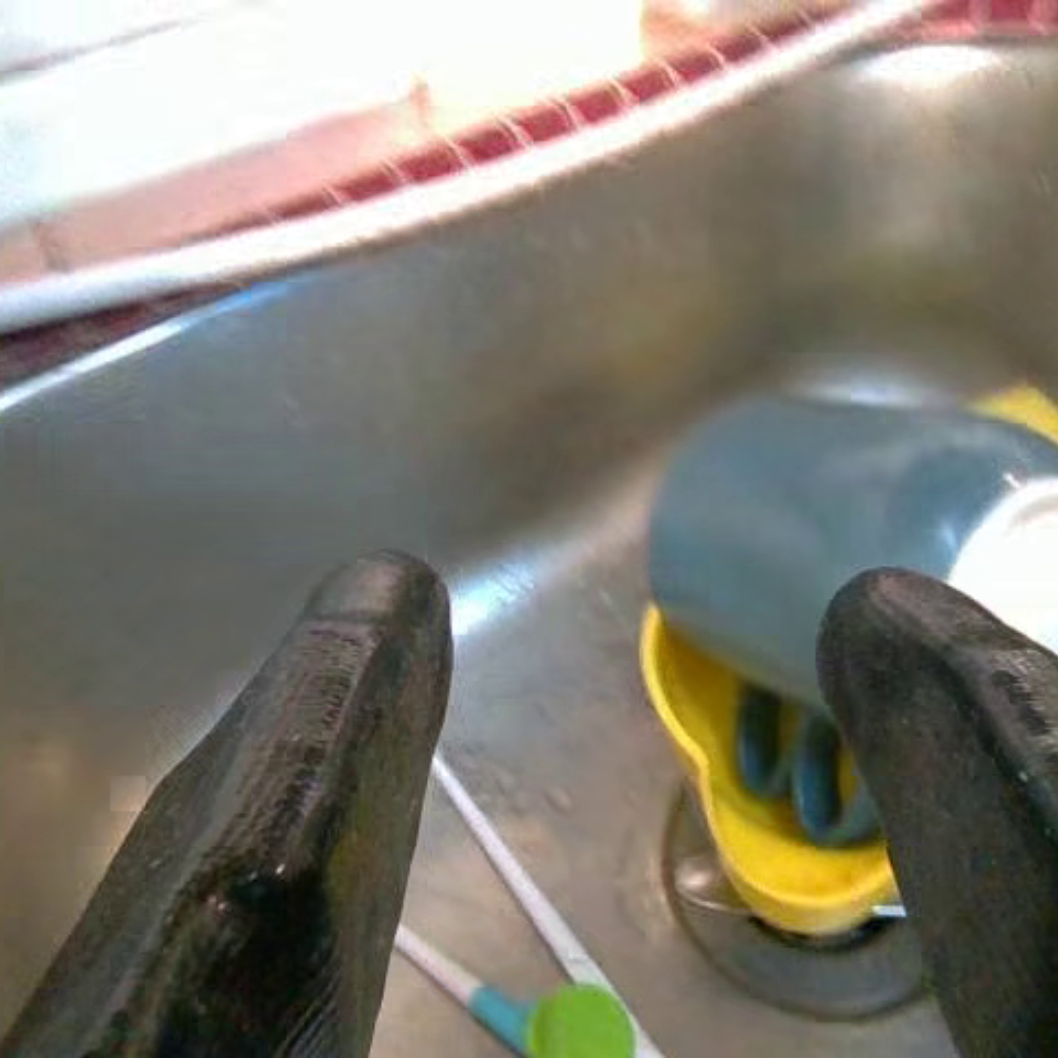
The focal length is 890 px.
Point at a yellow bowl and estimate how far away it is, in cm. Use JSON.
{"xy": [801, 887], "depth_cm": 19.1}
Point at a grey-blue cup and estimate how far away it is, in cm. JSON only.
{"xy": [785, 497], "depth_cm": 20.1}
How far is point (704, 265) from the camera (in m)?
0.296
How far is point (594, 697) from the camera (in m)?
0.287
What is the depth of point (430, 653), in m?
0.088
